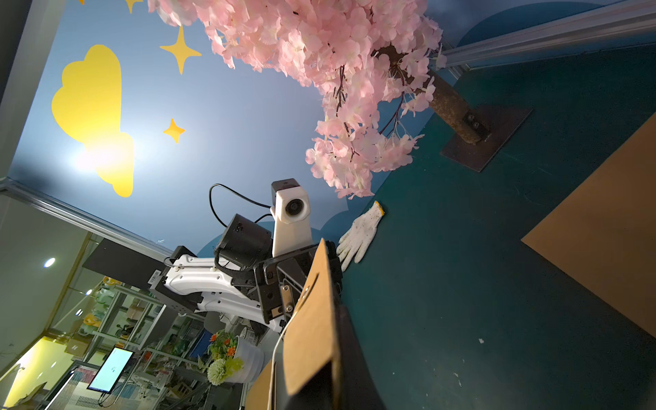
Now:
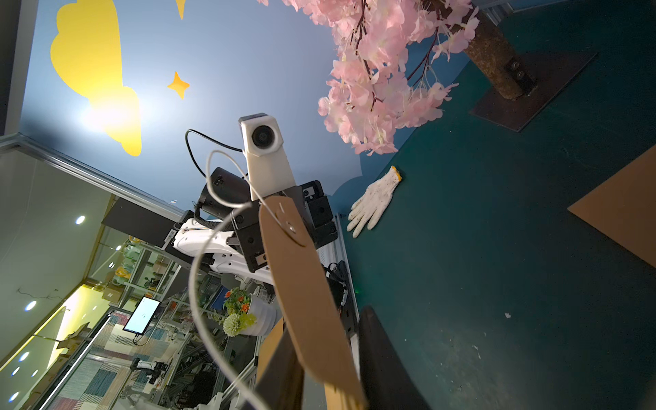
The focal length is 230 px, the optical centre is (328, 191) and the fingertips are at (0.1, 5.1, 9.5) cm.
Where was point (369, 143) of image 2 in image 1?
[350, 188]
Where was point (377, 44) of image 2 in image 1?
[353, 110]
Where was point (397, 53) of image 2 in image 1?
[370, 114]
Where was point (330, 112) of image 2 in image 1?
[316, 161]
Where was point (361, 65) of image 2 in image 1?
[341, 124]
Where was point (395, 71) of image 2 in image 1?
[369, 128]
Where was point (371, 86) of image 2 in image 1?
[350, 142]
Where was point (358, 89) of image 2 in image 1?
[339, 144]
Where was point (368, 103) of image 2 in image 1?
[348, 155]
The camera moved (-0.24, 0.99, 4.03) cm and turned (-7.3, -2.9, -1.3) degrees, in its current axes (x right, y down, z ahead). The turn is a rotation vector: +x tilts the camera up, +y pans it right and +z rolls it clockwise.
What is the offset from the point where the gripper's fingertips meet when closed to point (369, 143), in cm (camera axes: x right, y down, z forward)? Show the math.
Match in image 1: (350, 188)
Lens distortion: small, but non-square pixels can throw off triangulation
Depth ≈ 29.2 cm
Right of the camera ≈ 5.2 cm
Down from the camera ≈ -5.7 cm
Offset = (right, down, depth) - fingertips = (5.2, -5.7, 29.2) - (0.1, 5.1, 9.5) = (5.1, -10.8, 19.7) cm
If I closed now, would that point be between the fingertips? no
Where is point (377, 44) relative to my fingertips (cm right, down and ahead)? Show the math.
Match in image 1: (353, 110)
Lens distortion: small, but non-square pixels can throw off triangulation
Depth ≈ 24.7 cm
Right of the camera ≈ 5.2 cm
Down from the camera ≈ -14.7 cm
Offset = (right, down, depth) - fingertips = (5.2, -14.7, 24.7) - (0.1, 5.1, 9.5) = (5.1, -19.8, 15.2) cm
If I closed now, would that point be between the fingertips? no
